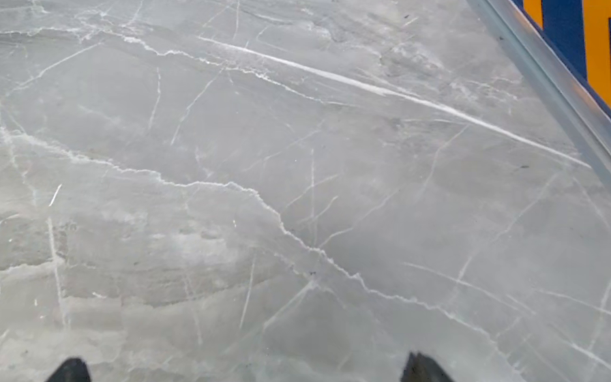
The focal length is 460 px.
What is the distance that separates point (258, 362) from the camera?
7.75 inches

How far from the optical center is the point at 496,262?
9.12 inches

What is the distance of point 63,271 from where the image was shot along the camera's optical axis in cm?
20.3

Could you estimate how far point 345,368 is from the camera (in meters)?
0.201

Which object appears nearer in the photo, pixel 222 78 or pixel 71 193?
pixel 71 193

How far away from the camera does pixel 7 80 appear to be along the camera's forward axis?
250mm

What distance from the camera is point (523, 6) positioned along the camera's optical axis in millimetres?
405

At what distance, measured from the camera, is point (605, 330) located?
22.2 centimetres

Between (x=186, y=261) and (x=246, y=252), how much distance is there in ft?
0.091

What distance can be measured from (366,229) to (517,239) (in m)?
0.071

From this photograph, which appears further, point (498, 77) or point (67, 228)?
point (498, 77)

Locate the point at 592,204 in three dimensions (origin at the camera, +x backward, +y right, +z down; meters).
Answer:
(-0.253, 0.140, 0.004)

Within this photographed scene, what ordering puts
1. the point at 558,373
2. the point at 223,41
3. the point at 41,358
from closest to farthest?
the point at 41,358 → the point at 558,373 → the point at 223,41

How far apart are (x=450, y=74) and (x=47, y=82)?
0.245m

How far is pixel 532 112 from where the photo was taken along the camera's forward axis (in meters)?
0.281

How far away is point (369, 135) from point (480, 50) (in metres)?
0.105

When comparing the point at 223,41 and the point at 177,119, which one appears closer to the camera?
the point at 177,119

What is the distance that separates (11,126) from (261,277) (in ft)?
0.524

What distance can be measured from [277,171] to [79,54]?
14.6 centimetres

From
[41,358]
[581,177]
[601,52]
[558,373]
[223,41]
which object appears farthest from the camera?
[601,52]

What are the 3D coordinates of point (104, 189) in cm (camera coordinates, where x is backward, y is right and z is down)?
(-22.4, -10.3, -0.1)

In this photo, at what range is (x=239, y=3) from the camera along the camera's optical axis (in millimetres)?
304

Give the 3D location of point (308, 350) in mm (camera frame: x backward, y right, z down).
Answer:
(-202, -1, 60)
